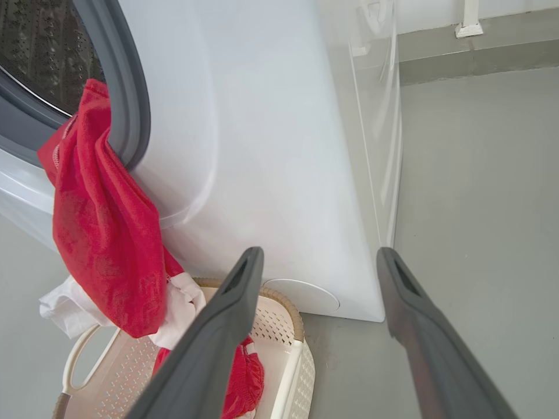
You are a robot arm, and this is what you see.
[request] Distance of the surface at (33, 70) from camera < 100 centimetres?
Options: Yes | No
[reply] Yes
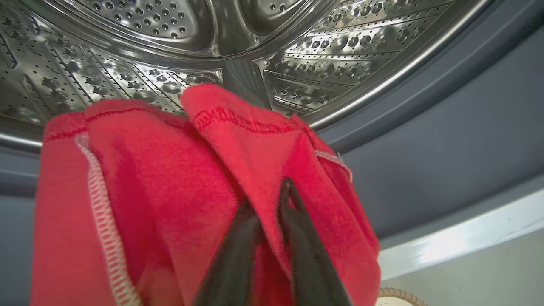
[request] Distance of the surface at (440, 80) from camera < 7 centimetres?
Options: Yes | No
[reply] No
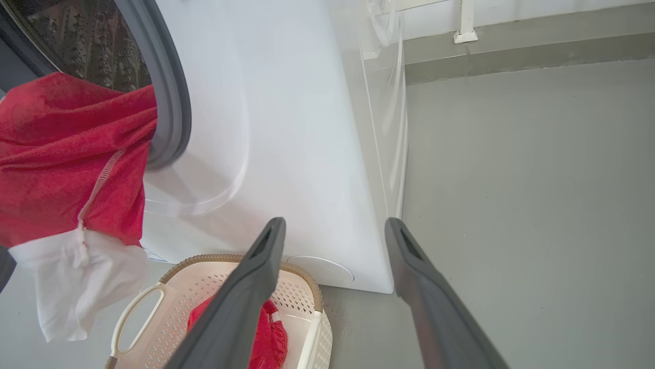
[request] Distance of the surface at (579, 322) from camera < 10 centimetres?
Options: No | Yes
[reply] No
